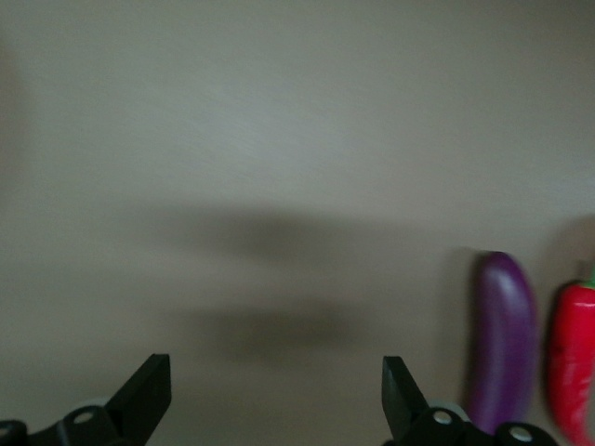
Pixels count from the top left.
(1) If a hand at the photo's centre reaches for the purple eggplant located at [505, 318], does it go right or left?
Solution: right
(2) Is nudging the red chili pepper located at [571, 350] to the left in the camera frame the way to close the gap between it and the gripper?
Solution: yes
